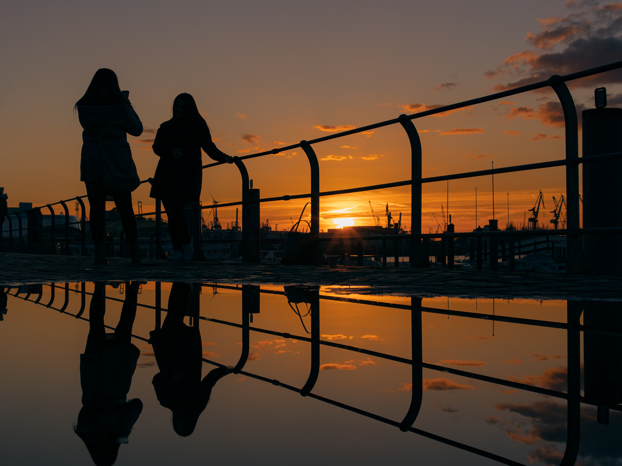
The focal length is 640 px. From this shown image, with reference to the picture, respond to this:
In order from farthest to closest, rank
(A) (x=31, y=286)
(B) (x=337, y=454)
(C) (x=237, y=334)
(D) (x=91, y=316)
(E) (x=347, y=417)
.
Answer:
(A) (x=31, y=286) → (D) (x=91, y=316) → (C) (x=237, y=334) → (E) (x=347, y=417) → (B) (x=337, y=454)

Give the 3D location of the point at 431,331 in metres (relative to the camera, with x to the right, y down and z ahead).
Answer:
(0.43, 0.35, 2.33)

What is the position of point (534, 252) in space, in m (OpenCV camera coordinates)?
(3.24, 0.29, 9.47)

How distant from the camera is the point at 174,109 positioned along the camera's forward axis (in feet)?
21.3

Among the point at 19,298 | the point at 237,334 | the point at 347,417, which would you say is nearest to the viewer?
the point at 347,417

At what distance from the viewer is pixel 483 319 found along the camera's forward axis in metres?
2.58

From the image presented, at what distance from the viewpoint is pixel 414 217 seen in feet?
17.1

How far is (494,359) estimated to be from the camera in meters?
1.81

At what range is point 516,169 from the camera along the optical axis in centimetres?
443

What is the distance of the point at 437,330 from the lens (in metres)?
2.34

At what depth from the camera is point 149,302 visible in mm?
3317

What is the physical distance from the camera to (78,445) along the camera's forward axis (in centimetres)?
103

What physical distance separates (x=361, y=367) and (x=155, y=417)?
68 centimetres

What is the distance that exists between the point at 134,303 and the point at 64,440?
88.5 inches

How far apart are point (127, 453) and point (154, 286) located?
3362mm

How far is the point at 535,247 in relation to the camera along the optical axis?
29.9 ft

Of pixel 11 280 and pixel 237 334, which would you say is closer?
pixel 237 334

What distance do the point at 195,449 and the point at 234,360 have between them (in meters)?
0.79

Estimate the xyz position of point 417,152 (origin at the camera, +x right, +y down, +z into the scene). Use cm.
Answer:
(86, -65, 517)

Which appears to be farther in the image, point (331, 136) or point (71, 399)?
point (331, 136)

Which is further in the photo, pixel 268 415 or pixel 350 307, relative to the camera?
pixel 350 307

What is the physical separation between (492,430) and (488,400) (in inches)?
8.2

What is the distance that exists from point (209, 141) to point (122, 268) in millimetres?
1580
